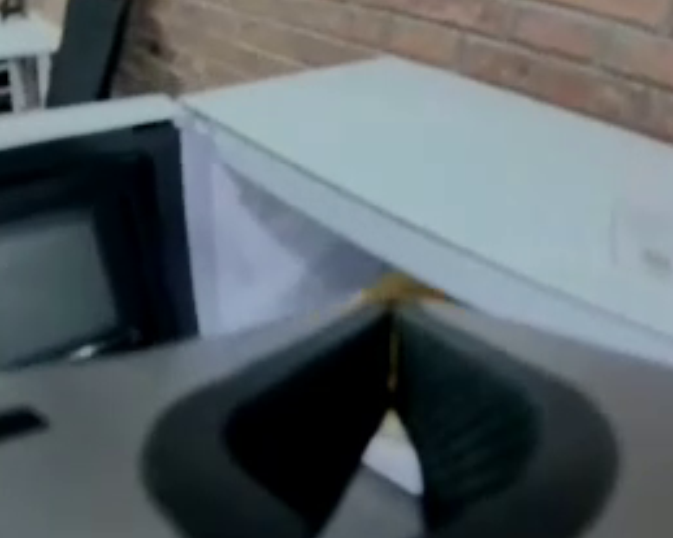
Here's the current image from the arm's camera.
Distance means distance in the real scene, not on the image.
The direct distance between pixel <611, 94> and pixel <159, 61> works out to 99.3 centimetres.
The camera depth at pixel <139, 89> is 99.3 centimetres.
The camera sees pixel <585, 243> at a depth of 16.2 centimetres.
Pixel <196, 118> sits 23.0 centimetres from the camera.
The distance from pixel <139, 89> to pixel <196, 118> is 98.4 centimetres.
Of pixel <544, 97> and pixel <159, 61>, the one sitting further away is pixel <159, 61>.
For pixel <611, 94> versus pixel <482, 224>, the deeper object is pixel <611, 94>.
